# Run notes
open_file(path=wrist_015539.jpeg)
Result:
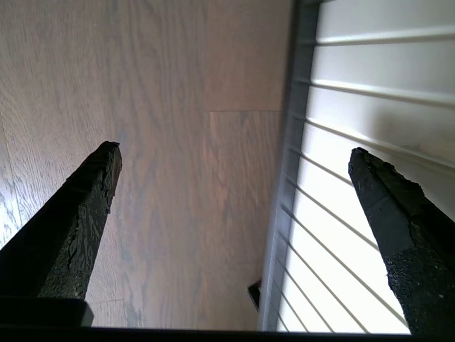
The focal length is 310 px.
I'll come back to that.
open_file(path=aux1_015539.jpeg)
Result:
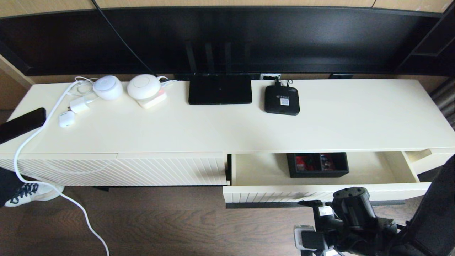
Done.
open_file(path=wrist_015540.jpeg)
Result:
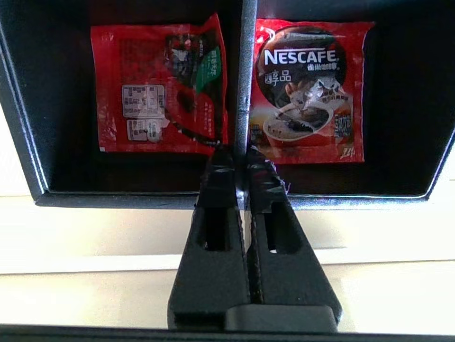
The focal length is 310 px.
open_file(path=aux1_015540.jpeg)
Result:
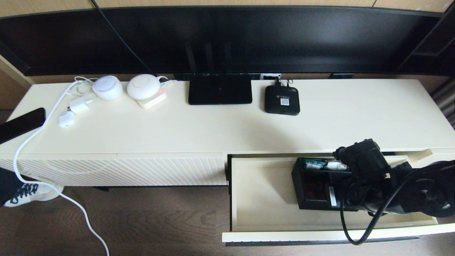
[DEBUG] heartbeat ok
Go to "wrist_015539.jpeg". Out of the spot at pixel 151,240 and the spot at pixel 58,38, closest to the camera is the spot at pixel 58,38.
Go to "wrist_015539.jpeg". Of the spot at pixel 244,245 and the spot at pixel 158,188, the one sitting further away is the spot at pixel 244,245.
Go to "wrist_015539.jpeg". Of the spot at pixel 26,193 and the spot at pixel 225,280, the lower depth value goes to the spot at pixel 26,193.
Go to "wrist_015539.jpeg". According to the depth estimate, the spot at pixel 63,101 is 0.381 metres from the camera.
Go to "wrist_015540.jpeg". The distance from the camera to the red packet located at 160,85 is 0.169 metres.
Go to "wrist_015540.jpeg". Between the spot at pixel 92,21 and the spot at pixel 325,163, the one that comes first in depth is the spot at pixel 92,21.
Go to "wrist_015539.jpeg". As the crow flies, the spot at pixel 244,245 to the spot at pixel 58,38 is 0.425 metres.
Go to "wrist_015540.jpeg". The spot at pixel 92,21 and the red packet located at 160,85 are 0.048 metres apart.
